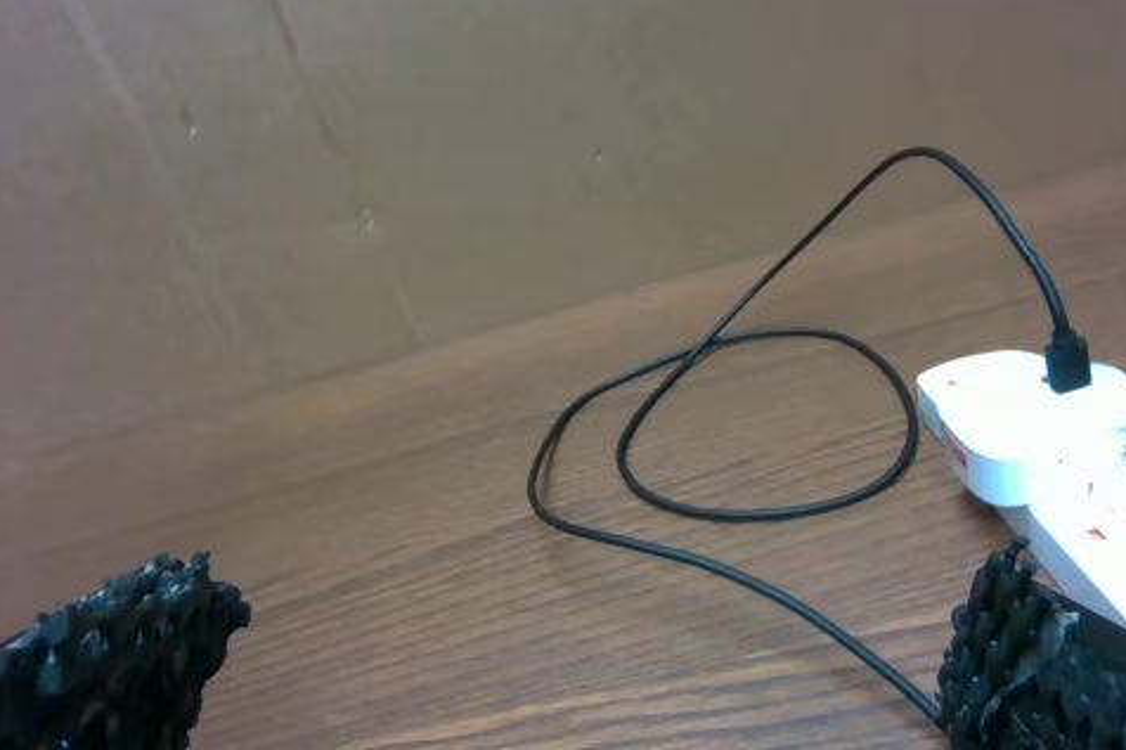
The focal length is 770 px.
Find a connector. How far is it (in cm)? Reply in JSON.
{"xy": [1065, 351], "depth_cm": 29.2}
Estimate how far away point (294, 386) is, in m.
0.660
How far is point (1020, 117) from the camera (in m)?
0.592
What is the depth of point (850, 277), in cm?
55.0
